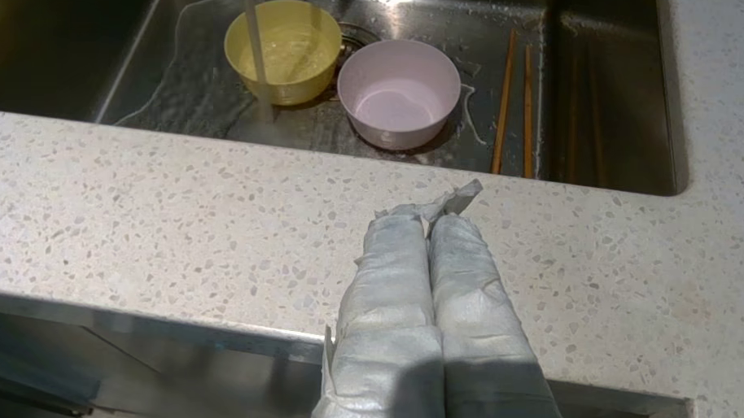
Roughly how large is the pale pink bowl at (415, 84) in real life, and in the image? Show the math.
Actual span ≈ 12.1 cm
Endpoints: (350, 118), (453, 65)
Span in pixels = sqrt((453 - 350)^2 + (118 - 65)^2) = 116 px
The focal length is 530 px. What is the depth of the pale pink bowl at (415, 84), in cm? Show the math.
Distance = focal length * actual span / span in pixels = 530 * 12.1 / 116 = 55.3 cm
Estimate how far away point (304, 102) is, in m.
0.58
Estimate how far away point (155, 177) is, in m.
0.27
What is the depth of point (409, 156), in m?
0.55
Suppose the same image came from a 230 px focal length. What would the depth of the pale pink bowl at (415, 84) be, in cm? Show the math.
Distance = focal length * actual span / span in pixels = 230 * 12.1 / 116 = 24.0 cm
